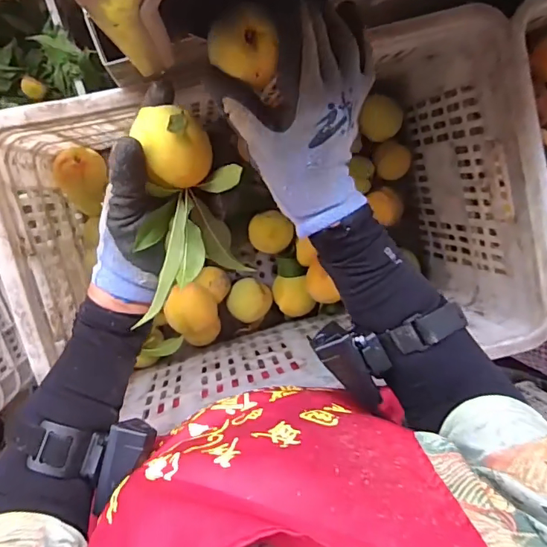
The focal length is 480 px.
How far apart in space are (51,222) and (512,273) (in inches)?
21.50

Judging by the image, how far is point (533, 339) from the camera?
0.535 metres

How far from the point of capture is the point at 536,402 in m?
1.519

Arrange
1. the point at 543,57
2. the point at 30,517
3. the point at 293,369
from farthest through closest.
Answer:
the point at 543,57 > the point at 293,369 > the point at 30,517

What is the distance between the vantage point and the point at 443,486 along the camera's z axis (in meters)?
0.273

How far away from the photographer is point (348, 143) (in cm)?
34.8

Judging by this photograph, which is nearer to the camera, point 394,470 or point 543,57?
point 394,470

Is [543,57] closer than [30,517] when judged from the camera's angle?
No

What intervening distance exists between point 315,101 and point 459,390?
25.1 cm

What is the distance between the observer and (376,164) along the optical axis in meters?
0.717

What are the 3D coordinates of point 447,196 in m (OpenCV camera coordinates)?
(0.237, -0.105, 0.654)

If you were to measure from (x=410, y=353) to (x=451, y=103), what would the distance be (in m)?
0.356

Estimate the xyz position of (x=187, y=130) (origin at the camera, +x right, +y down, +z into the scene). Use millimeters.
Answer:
(-64, -107, 348)

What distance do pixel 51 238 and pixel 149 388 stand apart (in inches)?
8.82

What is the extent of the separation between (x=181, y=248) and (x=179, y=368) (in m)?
0.328

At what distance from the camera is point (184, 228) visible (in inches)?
14.69

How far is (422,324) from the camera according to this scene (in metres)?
0.373

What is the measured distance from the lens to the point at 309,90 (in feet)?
1.006

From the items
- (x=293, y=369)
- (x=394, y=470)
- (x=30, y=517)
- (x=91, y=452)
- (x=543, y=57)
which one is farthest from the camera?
(x=543, y=57)

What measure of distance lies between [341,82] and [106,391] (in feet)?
1.000

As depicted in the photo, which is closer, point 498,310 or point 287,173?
point 287,173

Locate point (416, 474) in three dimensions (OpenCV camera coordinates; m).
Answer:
(0.081, 0.113, 0.280)

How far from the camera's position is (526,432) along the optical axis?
315mm
